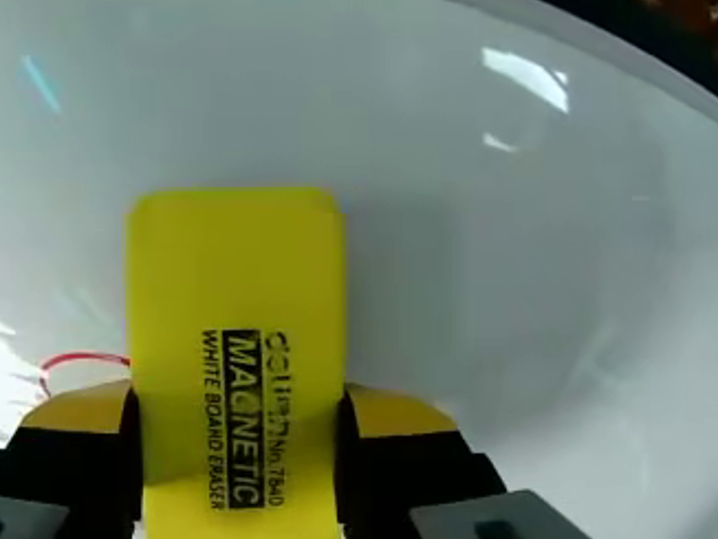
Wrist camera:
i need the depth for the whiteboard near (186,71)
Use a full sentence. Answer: The whiteboard near (186,71) lies at roughly 120 mm from the camera.
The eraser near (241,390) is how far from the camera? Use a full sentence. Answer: The eraser near (241,390) sits 92 mm from the camera.
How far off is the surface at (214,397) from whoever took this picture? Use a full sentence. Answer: The estimated depth of the surface at (214,397) from the camera is 91 mm.
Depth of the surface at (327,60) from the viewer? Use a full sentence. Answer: The surface at (327,60) has a depth from the camera of 131 mm.
